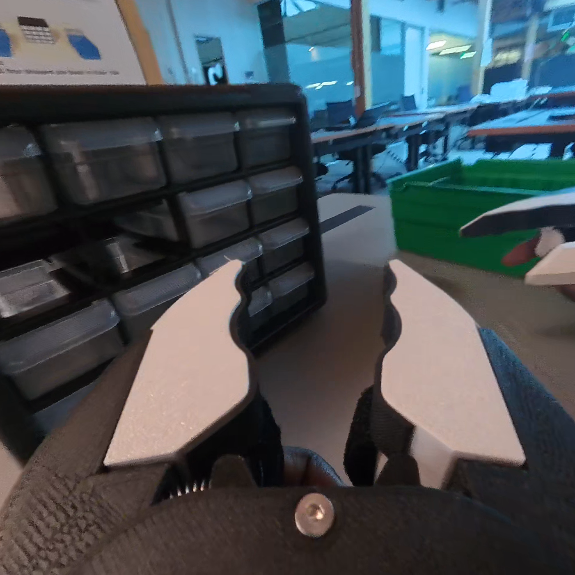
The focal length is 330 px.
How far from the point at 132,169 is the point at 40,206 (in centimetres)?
5.1

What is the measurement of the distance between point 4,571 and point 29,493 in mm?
11

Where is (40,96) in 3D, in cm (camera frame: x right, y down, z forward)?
(-11.2, -8.8, 16.2)

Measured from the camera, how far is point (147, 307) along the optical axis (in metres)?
0.218

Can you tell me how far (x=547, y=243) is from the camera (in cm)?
21.9

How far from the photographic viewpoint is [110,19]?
0.388m

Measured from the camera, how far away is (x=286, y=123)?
0.868 ft

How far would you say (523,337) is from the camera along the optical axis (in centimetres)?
27.1

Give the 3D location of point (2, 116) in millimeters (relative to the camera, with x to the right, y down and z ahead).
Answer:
(-122, -74, 156)

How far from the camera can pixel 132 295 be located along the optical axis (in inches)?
8.56

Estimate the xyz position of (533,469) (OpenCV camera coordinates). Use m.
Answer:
(0.044, 0.032, 0.055)

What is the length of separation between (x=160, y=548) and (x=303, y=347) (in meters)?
0.265

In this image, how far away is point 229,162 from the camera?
0.251m

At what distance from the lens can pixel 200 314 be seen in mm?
98

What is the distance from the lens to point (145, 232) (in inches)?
8.80

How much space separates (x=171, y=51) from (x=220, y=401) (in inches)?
215.36
